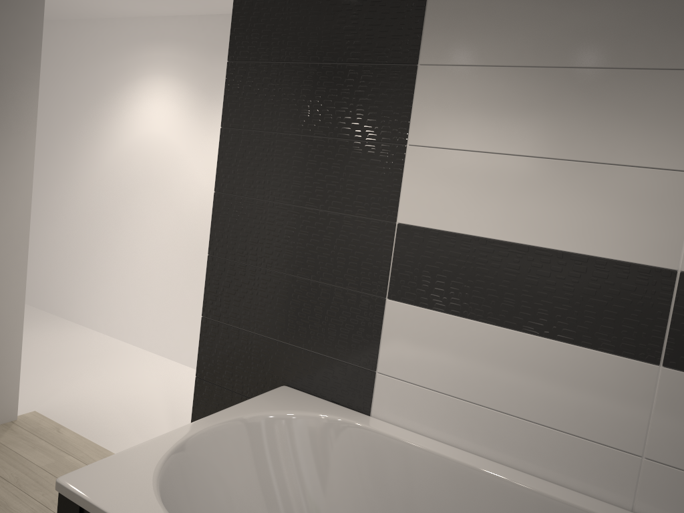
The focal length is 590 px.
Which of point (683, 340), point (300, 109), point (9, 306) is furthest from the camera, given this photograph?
point (9, 306)

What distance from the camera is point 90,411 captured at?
11.3ft

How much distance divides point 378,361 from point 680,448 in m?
0.98

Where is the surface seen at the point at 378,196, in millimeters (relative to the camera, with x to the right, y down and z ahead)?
(133, -148, 2167)

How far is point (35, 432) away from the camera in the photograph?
313 centimetres

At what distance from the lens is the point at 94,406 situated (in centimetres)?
353

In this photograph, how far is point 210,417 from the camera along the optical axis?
203 cm

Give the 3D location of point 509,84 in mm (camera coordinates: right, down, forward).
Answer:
(541, -492, 1908)

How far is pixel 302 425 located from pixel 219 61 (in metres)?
2.83

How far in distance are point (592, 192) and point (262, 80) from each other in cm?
136

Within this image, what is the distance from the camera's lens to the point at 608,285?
5.82 ft

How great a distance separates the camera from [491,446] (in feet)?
6.48

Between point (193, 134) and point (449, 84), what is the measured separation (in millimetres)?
2688

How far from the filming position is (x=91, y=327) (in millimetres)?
4947

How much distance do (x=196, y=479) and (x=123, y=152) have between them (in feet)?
11.2

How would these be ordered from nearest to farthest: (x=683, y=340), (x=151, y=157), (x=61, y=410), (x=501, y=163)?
(x=683, y=340) → (x=501, y=163) → (x=61, y=410) → (x=151, y=157)

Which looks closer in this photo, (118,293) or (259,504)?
(259,504)

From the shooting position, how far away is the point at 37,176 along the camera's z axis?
17.3 ft

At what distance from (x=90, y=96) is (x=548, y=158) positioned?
13.6 feet

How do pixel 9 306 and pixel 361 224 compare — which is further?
pixel 9 306

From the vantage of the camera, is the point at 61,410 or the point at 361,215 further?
the point at 61,410

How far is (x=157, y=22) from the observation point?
14.5 feet

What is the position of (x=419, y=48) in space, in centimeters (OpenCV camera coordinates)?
(27, -66, 207)
